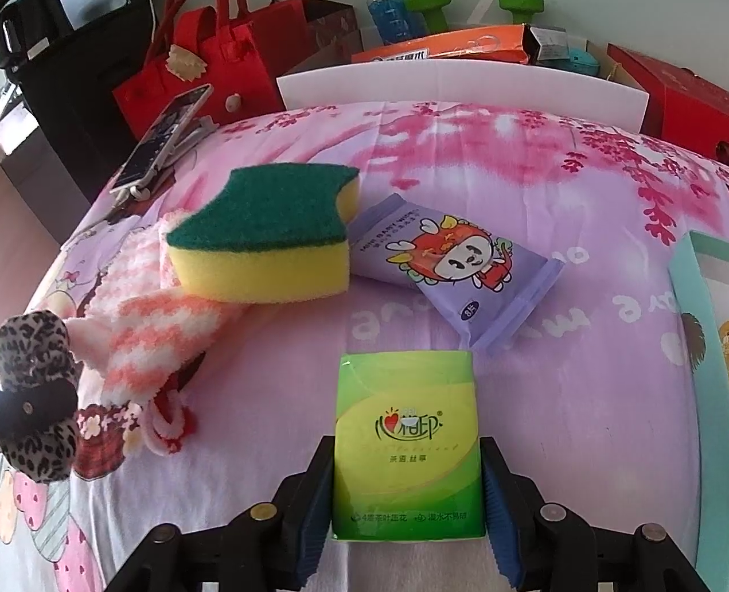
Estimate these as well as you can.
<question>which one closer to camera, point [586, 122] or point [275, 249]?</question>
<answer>Point [275, 249]</answer>
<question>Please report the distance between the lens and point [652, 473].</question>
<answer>~0.089 m</answer>
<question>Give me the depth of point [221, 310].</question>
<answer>~0.142 m</answer>
